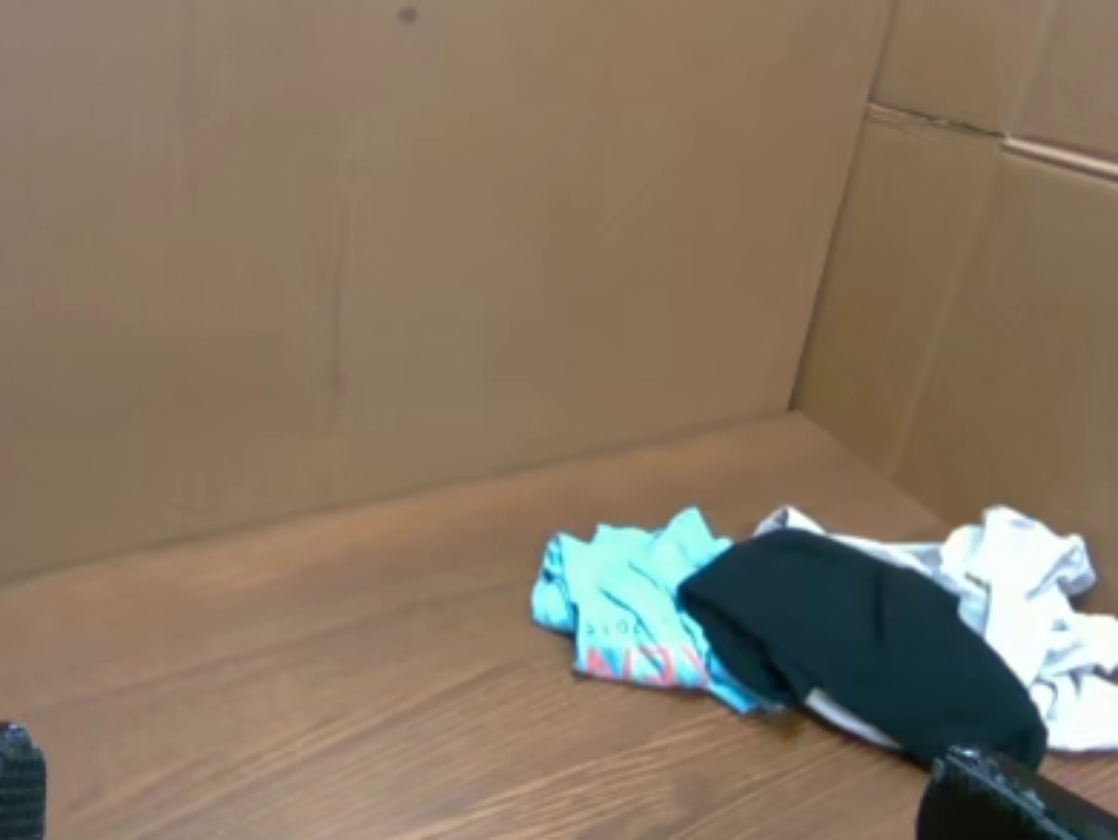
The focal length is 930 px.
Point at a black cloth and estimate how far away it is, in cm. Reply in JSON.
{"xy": [832, 623], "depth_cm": 82.7}
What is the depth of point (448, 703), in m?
0.796
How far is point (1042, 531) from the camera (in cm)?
92.0
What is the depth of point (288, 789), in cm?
70.9
